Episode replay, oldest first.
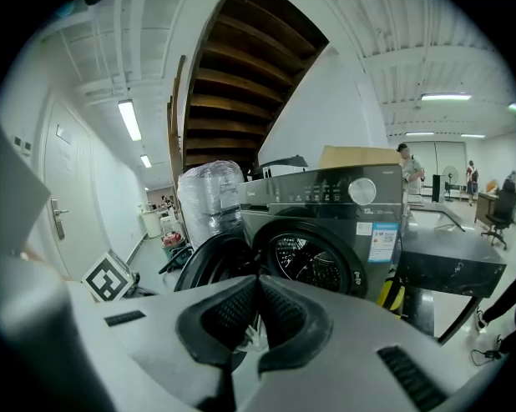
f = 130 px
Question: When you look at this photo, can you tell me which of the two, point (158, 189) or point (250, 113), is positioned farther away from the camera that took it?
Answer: point (158, 189)

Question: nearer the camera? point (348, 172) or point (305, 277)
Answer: point (348, 172)

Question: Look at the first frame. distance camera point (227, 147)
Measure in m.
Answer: 1.69

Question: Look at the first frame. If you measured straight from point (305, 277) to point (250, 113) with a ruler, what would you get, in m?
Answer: 1.81

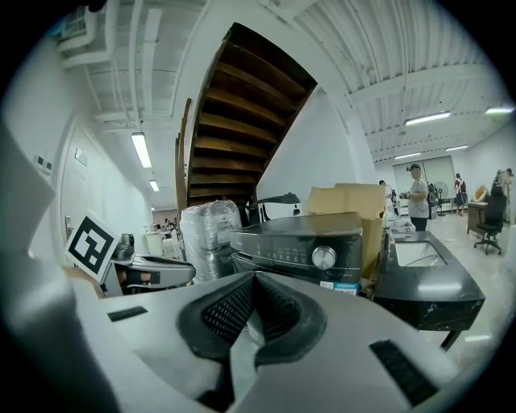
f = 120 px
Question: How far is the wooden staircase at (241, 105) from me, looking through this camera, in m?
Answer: 1.08

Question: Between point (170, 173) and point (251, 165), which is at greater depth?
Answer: point (170, 173)

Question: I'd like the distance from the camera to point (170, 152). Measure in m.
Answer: 2.13

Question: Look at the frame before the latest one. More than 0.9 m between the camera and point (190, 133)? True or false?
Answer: True

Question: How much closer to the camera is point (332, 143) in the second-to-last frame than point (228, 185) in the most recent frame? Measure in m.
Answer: 0.84

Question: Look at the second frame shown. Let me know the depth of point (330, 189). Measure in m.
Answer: 0.89

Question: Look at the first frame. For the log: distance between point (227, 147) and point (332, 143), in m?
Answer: 1.35

